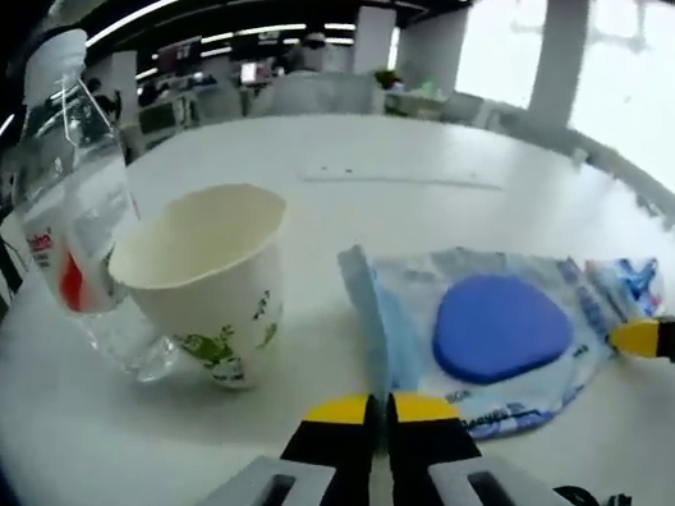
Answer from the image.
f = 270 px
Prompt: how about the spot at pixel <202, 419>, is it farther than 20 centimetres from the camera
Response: No

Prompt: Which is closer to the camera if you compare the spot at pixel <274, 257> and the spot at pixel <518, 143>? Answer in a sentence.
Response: That would be the spot at pixel <274, 257>.

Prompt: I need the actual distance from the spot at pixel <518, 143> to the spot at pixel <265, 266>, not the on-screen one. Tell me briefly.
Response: Close to 106.2 centimetres.

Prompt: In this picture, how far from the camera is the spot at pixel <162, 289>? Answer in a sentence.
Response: It's about 6.7 centimetres away.

